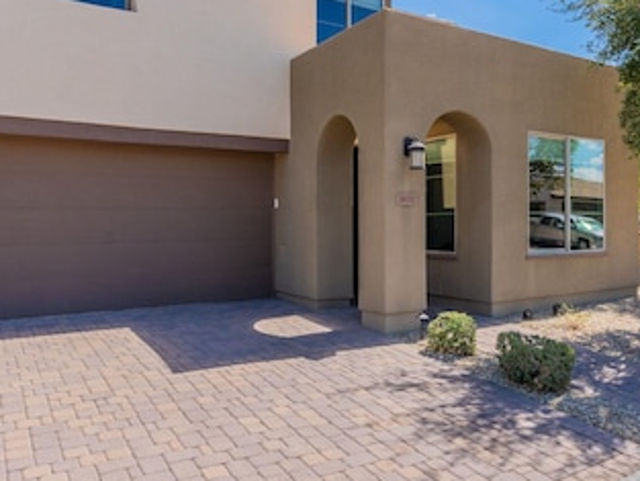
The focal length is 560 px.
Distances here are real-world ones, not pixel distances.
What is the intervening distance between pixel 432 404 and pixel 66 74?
26.4 feet

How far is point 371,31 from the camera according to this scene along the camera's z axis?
8357 millimetres

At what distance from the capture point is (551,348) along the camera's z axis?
18.6 ft

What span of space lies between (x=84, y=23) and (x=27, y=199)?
3.07 meters

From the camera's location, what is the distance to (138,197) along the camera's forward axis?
1067 centimetres

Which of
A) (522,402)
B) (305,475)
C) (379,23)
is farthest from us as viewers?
(379,23)

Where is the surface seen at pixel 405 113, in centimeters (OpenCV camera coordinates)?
(134, -192, 831)

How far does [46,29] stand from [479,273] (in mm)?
8153

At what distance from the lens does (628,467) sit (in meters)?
3.92

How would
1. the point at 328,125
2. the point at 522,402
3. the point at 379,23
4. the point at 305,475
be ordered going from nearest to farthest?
the point at 305,475, the point at 522,402, the point at 379,23, the point at 328,125

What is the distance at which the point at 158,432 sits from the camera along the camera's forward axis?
4928 mm

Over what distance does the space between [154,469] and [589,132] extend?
31.1 feet

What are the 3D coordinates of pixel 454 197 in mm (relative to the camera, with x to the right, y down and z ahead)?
(2535, -792, 10043)

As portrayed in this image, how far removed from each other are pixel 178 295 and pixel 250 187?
8.25 feet

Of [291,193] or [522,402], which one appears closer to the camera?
[522,402]

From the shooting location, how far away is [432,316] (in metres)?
9.23

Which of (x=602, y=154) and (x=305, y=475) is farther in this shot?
(x=602, y=154)

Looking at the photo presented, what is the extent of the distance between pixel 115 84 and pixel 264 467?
788 cm

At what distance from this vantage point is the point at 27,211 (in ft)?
32.9

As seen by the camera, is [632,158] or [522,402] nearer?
[522,402]

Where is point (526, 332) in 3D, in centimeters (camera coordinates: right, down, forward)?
(322, 143, 826)

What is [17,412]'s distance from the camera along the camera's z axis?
557cm

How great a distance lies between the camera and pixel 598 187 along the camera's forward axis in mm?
10401
